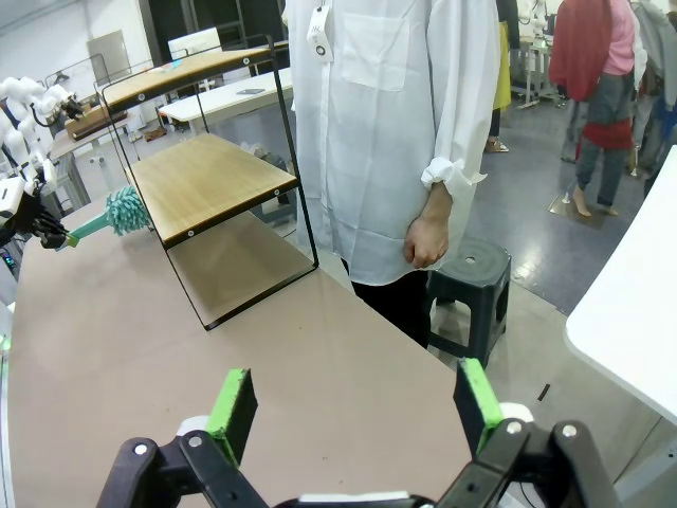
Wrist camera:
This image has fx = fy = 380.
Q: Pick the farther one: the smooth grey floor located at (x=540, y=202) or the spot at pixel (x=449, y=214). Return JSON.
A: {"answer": "smooth grey floor located at (x=540, y=202)"}
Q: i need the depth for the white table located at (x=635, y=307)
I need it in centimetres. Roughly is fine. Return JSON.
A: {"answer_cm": 45}
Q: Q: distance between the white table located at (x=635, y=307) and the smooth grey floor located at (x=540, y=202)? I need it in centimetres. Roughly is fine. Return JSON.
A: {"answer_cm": 205}
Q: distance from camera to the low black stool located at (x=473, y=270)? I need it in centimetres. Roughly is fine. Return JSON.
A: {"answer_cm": 120}
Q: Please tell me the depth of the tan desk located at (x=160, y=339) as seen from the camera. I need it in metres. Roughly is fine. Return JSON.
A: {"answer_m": 0.53}
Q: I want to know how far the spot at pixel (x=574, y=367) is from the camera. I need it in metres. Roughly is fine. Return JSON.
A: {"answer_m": 1.25}
